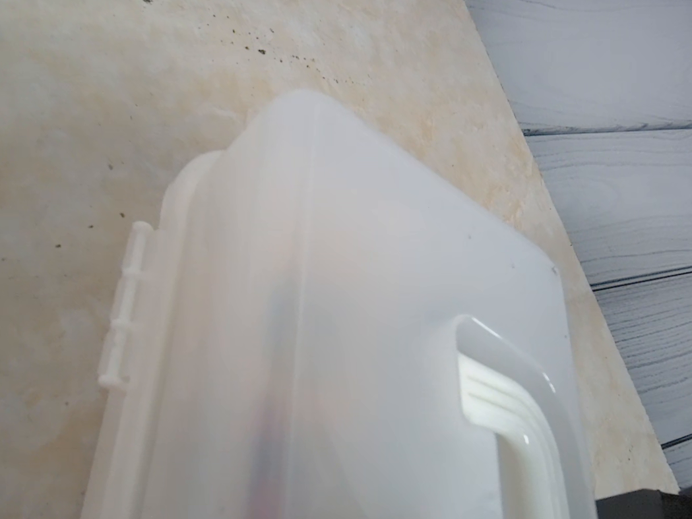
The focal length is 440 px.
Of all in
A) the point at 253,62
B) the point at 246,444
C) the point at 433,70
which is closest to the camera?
the point at 246,444

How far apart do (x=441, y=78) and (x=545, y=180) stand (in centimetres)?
22.8

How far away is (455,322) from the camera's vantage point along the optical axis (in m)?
0.14

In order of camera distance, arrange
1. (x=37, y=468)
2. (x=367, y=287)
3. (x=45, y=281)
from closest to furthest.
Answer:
(x=367, y=287), (x=37, y=468), (x=45, y=281)

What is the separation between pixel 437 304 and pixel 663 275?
0.60 m

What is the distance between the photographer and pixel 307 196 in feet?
0.38

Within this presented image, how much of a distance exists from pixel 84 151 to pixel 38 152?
0.065 ft

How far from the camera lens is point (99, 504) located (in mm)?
143

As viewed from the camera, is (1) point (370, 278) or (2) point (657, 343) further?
(2) point (657, 343)

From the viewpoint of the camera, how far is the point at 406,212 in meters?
0.14

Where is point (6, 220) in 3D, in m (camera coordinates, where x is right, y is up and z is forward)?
(-0.138, 0.015, 0.165)

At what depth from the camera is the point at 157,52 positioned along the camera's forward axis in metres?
0.25

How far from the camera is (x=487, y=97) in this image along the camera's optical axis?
57.3 centimetres

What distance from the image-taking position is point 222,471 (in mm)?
98

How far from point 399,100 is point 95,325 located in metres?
0.34

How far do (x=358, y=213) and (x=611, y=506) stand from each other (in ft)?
0.46

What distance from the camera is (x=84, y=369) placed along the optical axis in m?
0.17

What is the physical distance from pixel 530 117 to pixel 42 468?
0.66 m

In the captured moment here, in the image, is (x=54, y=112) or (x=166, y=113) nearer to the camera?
(x=54, y=112)

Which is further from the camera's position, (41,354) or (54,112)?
(54,112)

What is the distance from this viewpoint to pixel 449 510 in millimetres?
129

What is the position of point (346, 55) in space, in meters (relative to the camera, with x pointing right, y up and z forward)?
(-0.003, 0.158, 0.395)

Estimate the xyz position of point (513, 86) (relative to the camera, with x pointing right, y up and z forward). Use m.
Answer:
(0.214, 0.209, 0.649)
